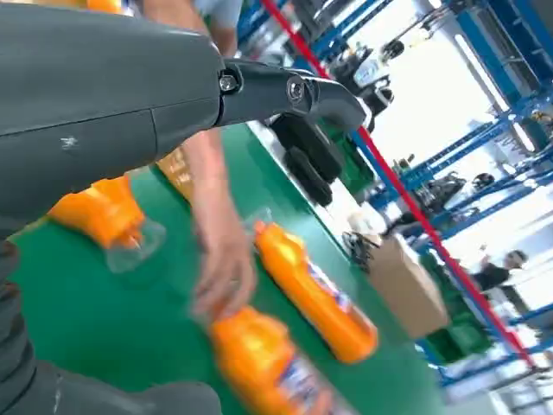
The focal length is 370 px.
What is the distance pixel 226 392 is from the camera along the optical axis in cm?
38.9

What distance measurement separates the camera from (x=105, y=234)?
344 mm

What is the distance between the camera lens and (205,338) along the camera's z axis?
413 mm

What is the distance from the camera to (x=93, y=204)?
33.9cm
